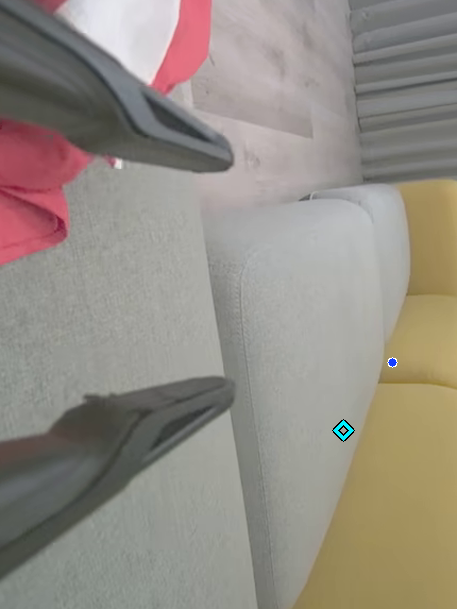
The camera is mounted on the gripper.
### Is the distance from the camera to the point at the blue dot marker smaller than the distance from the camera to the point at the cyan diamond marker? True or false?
false

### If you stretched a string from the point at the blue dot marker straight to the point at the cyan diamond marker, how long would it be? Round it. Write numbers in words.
eighty-seven centimetres

